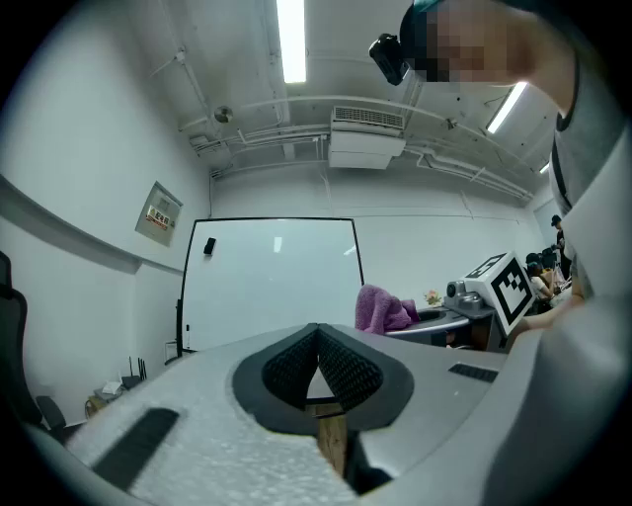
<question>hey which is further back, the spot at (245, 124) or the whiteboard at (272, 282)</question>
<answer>The spot at (245, 124) sits farther back.</answer>
